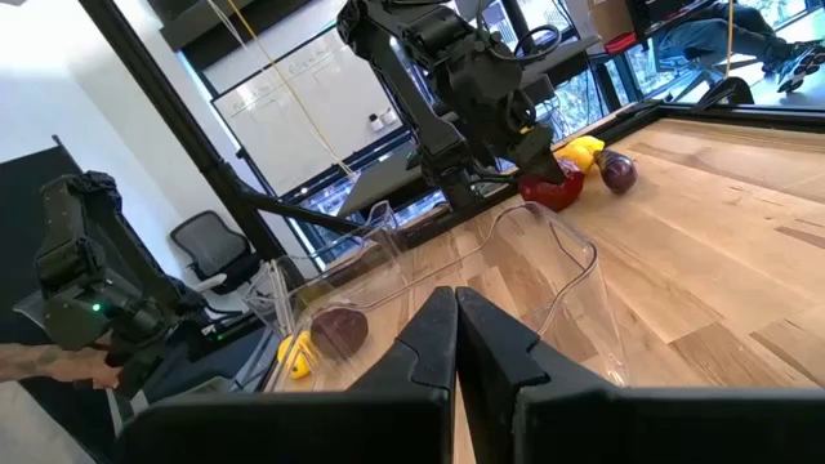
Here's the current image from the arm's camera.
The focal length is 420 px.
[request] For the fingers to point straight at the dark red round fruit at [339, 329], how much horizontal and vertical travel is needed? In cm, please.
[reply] left: 11.4 cm, then down: 24.4 cm
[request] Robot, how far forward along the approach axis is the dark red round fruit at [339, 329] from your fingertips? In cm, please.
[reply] 36.0 cm
